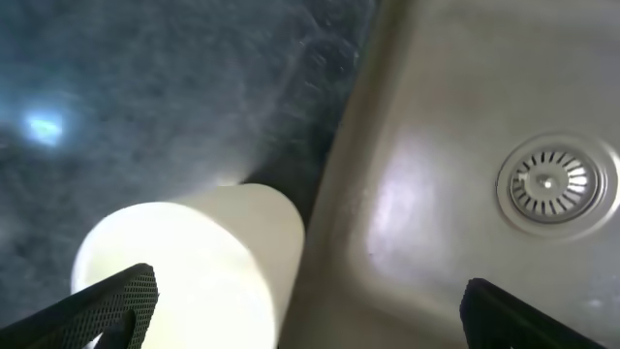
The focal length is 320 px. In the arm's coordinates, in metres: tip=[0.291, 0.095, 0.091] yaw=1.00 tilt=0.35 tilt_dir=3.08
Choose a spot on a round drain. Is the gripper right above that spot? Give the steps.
Round drain: at (548, 182)
Going straight down, the gripper lands at: (336, 204)
Error right in the image: about 0.106 m
Error up in the image: about 0.018 m
Image right, in the arm's axes = (cos(yaw), sin(yaw)) = (cos(1.00), sin(1.00)) = (0.540, 0.841)
Image up, in the arm's axes = (-sin(yaw), cos(yaw)) = (-0.841, 0.540)
Move = error right * image right + error up * image up = 0.106 * (0.540, 0.841) + 0.018 * (-0.841, 0.540) = (0.042, 0.099) m
Target = tip + move = (0.291, 0.095) + (0.042, 0.099) = (0.333, 0.194) m
Length of the move = sqrt(0.042^2 + 0.099^2) = 0.108 m
Lined up (within 0.02 m)? 0.108 >= 0.02, so no
